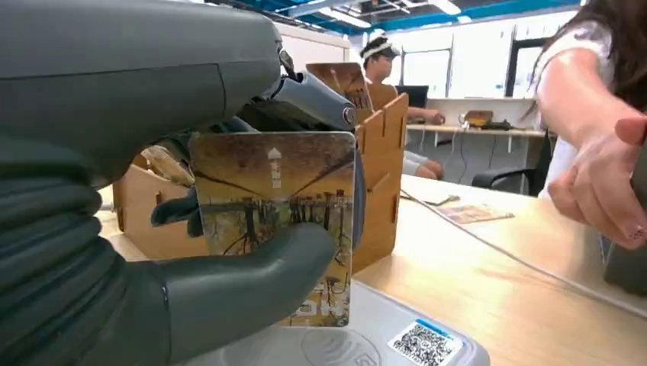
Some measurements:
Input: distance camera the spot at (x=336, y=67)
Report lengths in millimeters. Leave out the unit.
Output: 238
